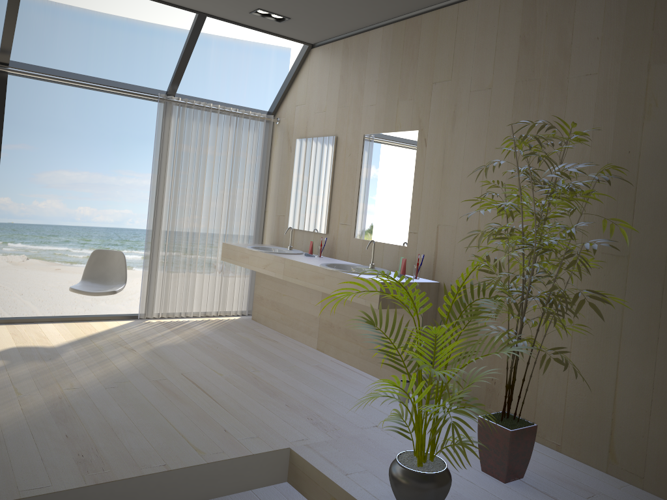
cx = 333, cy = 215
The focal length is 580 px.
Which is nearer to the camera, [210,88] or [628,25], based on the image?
[628,25]

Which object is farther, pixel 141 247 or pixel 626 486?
pixel 141 247

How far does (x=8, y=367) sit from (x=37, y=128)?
11.8m

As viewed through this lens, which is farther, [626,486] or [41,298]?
[41,298]

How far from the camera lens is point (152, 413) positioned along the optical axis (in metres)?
3.16

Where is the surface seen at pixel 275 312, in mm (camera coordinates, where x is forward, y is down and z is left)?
(5490, 922, 549)

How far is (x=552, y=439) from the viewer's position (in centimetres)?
320

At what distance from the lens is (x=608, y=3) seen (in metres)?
3.11

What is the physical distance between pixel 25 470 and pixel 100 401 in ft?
2.79

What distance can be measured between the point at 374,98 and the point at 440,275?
1599 mm

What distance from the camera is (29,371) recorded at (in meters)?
3.65

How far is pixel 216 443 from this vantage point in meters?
2.85

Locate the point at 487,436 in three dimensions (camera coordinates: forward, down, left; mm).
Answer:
(2779, 1066, -743)

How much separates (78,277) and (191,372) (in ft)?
39.2

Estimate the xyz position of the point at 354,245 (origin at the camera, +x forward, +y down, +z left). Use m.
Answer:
(4.79, 0.25, -0.17)

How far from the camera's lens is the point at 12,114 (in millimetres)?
13640

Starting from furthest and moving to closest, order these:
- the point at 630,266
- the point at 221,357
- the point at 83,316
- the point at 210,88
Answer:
the point at 210,88 → the point at 83,316 → the point at 221,357 → the point at 630,266

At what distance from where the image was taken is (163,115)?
17.3 ft

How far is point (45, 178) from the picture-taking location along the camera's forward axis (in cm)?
1409

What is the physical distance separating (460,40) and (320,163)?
177 centimetres

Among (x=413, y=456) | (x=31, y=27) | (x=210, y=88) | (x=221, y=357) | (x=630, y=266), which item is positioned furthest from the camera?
(x=210, y=88)

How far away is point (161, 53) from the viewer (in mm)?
15065

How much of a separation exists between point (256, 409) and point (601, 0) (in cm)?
301
